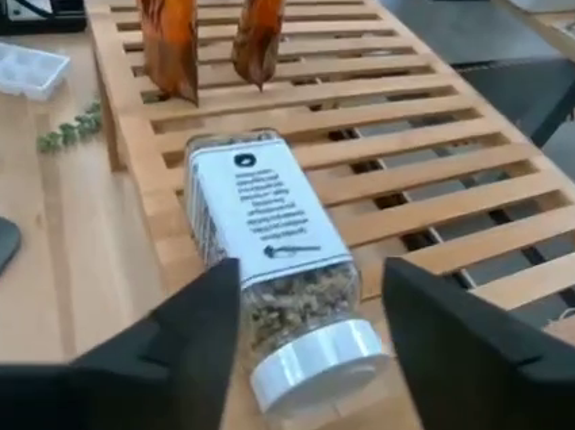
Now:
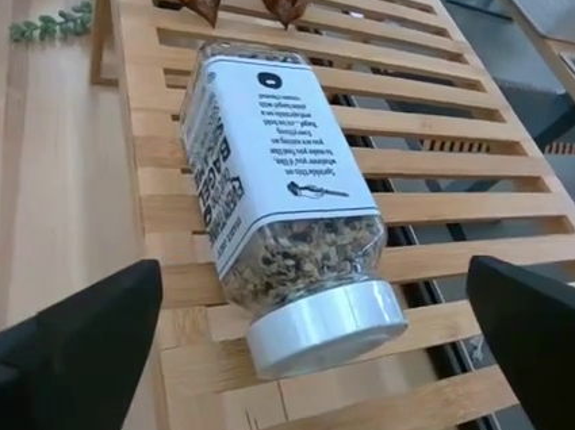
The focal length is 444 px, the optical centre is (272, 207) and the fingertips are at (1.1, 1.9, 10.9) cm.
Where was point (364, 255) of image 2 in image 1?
[342, 294]
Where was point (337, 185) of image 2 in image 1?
[309, 241]
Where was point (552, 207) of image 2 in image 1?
[545, 184]
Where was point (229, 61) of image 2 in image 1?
[209, 152]
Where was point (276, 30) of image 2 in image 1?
[252, 93]
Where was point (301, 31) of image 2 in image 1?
[276, 86]
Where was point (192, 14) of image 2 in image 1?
[178, 101]
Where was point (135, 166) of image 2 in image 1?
[153, 240]
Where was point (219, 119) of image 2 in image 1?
[205, 203]
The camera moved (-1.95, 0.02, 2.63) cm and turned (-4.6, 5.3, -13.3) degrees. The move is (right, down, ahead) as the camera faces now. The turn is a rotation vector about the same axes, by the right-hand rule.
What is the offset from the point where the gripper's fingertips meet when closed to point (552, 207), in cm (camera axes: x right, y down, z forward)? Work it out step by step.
In image 1: (545, 184)
Lens distortion: small
Corrected for the turn = (545, 184) rotated by (4.6, -5.3, 13.3) degrees = (494, 206)
Parallax in x = 494 - 552 = -58 px
Pixels from centre = 494 - 272 = 222 px
Depth = (focal length * move right - pixels from centre * move ahead) / parallax = (444 * (-1.95) - 222 * 2.63) / (-58) = (-865.8 - 583.86) / (-58) = -1449.66 / (-58) = 25.0 cm
Right of the camera: about 16.0 cm
Down from the camera: about 0.0 cm
Offset = (right, down, depth) - fingertips = (16.0, 0.0, 25.0) - (1.1, 1.9, 10.9) = (14.9, -1.9, 14.1) cm
Would closing now pinch that exact spot? no
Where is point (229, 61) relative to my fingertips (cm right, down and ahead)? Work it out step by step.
In image 1: (209, 152)
Lens distortion: small
Corrected for the turn = (209, 152) rotated by (4.6, -5.3, 13.3) degrees = (185, 96)
Parallax in x = 185 - 229 = -44 px
Pixels from centre = 185 - 272 = -87 px
Depth = (focal length * move right - pixels from centre * move ahead) / parallax = (444 * (-1.95) - (-87) * 2.63) / (-44) = (-865.8 - (-228.81)) / (-44) = -636.99 / (-44) = 14.5 cm
Right of the camera = (x - centre x) * depth / focal length = (229 - 272) * 14.5 / 444 = -1.4 cm
Down from the camera = (y - centre y) * depth / focal length = (61 - 207) * 14.5 / 444 = -4.8 cm
Offset = (right, down, depth) - fingertips = (-1.4, -4.8, 14.5) - (1.1, 1.9, 10.9) = (-2.5, -6.7, 3.6) cm
Would closing now pinch that exact spot? no
